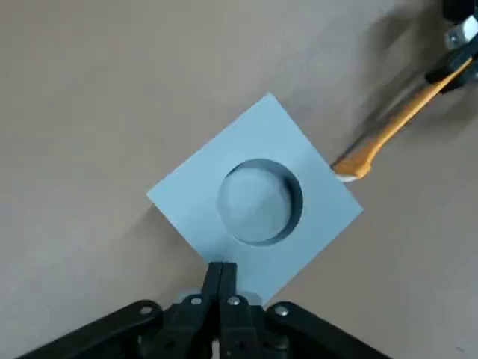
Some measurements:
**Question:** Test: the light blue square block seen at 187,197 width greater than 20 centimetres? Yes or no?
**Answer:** No

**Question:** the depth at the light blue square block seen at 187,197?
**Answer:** About 15.6 centimetres

